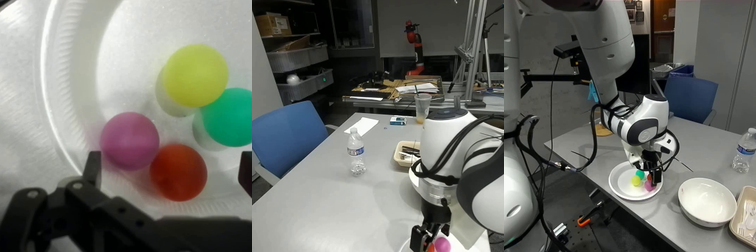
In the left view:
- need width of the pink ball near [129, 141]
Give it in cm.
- 3.8 cm
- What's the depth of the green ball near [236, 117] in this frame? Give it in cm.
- Roughly 15.9 cm from the viewpoint.
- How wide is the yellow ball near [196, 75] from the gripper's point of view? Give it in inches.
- About 1.5 in across.
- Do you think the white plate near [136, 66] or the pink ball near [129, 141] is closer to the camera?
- The pink ball sits closer.
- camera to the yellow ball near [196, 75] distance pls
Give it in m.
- Roughly 0.151 m from the viewpoint.
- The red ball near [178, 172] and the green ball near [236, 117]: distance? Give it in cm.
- Estimated: 5.0 cm.
